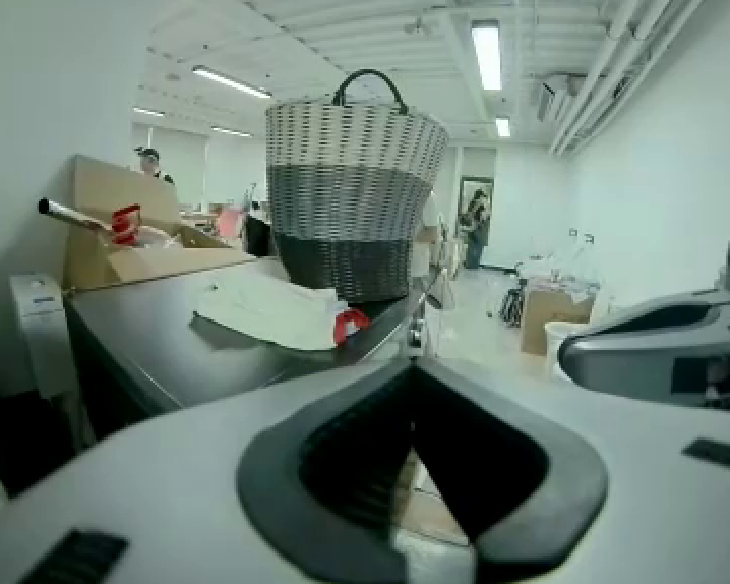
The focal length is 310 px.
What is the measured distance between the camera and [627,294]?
200.9 centimetres

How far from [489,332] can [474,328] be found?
6.12 inches

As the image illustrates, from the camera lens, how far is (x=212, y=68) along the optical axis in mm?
3132

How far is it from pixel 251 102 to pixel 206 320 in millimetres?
4481

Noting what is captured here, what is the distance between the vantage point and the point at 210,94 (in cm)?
372.7

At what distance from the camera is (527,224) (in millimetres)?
3740

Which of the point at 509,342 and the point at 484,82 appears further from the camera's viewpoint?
the point at 509,342

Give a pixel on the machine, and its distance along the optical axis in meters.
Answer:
(161, 346), 0.416 meters

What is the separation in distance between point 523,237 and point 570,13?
288.7 cm

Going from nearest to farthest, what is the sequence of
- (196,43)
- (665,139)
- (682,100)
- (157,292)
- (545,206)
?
(157,292), (682,100), (665,139), (196,43), (545,206)

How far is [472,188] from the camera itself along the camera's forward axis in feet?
12.99

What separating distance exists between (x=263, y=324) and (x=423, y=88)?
405.2cm

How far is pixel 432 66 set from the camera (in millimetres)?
2699

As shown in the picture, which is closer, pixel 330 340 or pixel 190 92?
pixel 330 340

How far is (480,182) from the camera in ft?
12.82

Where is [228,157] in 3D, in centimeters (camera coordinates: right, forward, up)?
(-220.5, 436.4, 199.7)

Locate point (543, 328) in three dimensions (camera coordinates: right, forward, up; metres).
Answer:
(1.589, 2.564, -0.398)

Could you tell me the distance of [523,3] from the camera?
1327 millimetres
